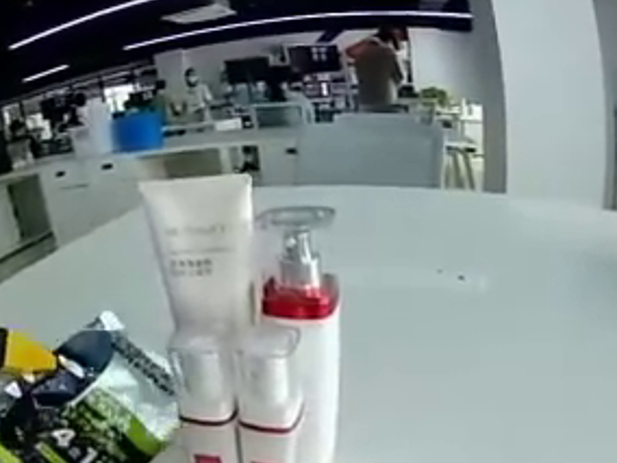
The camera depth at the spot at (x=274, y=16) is 5.1 m.
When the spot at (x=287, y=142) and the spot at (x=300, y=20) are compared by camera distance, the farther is the spot at (x=300, y=20).
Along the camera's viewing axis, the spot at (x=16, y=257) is 3.1 m out.
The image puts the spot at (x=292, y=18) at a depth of 5.1 m.
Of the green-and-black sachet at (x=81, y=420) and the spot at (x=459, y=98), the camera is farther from the spot at (x=459, y=98).
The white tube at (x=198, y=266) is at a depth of 0.2 m.
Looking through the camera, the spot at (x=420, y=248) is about 0.7 m away.
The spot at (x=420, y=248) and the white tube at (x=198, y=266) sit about 0.5 m from each other.
